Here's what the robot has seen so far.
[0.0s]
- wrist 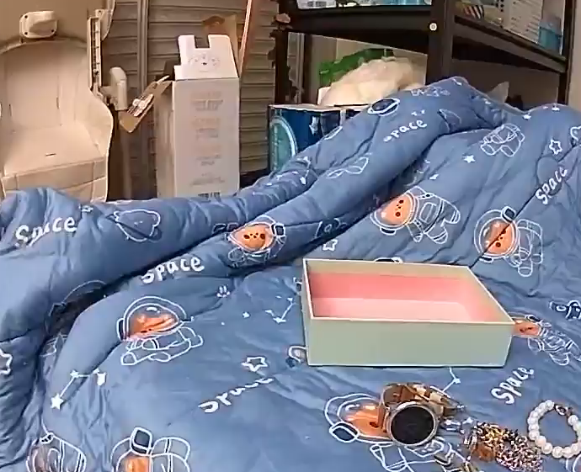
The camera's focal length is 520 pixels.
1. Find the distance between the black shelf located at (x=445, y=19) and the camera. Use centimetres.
94.5 centimeters
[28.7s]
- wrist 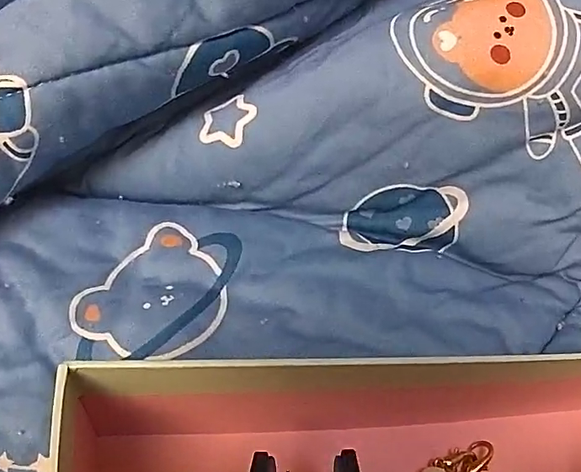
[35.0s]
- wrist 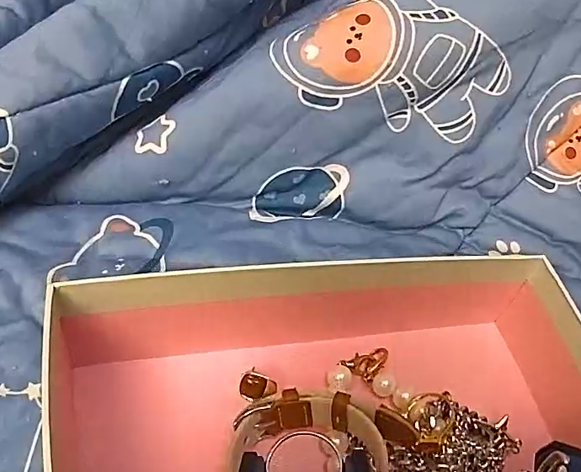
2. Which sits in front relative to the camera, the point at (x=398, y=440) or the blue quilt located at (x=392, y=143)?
the point at (x=398, y=440)
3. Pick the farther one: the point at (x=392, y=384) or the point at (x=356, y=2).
the point at (x=356, y=2)
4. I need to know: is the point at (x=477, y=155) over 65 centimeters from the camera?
no
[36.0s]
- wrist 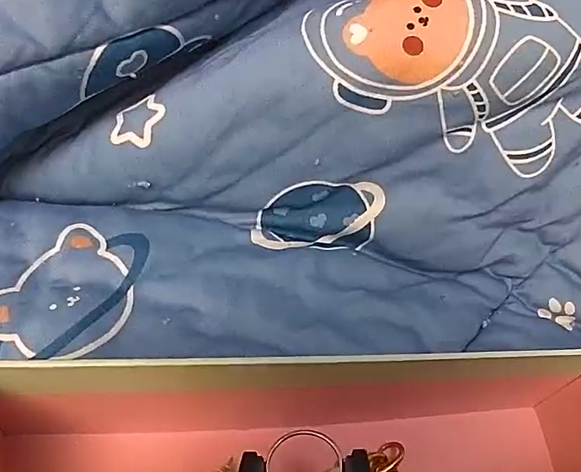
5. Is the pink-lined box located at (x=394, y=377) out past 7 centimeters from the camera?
yes
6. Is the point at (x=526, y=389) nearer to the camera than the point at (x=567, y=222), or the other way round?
the point at (x=526, y=389)
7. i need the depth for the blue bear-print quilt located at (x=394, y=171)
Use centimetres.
19.5 centimeters
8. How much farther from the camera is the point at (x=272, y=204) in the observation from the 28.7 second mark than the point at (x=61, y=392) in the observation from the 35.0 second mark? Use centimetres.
5.6 centimeters
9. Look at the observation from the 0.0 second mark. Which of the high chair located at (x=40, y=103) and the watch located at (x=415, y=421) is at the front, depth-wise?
the watch
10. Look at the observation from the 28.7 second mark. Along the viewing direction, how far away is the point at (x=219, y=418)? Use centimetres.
13.3 centimeters
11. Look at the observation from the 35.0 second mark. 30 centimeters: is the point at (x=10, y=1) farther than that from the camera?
no
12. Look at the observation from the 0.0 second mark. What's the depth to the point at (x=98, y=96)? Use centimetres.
146.1 centimeters
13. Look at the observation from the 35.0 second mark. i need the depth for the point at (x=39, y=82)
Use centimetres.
19.2 centimeters
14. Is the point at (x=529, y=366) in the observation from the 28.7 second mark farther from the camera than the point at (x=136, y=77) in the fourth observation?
no
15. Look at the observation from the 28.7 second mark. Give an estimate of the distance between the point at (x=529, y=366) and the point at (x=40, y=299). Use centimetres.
15.0 centimeters
